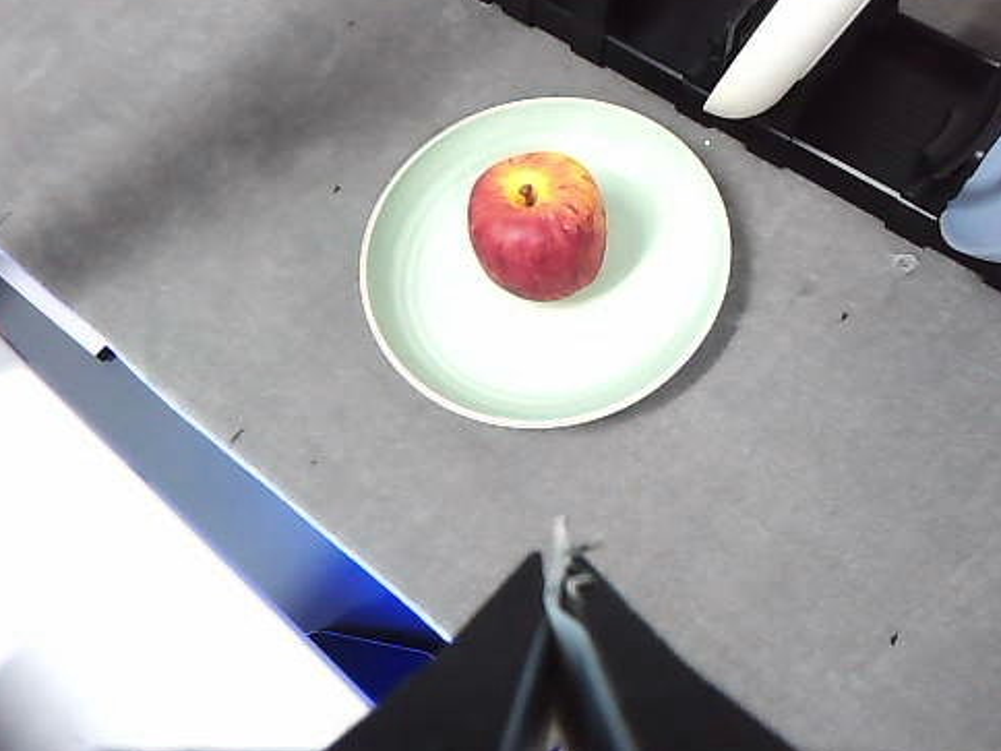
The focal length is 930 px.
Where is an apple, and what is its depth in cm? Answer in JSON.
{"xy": [534, 203], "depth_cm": 45.5}
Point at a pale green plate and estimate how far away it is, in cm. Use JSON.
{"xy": [503, 358], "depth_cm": 49.8}
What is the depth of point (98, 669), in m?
0.469
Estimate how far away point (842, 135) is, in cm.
52.7
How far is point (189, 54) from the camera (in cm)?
60.5
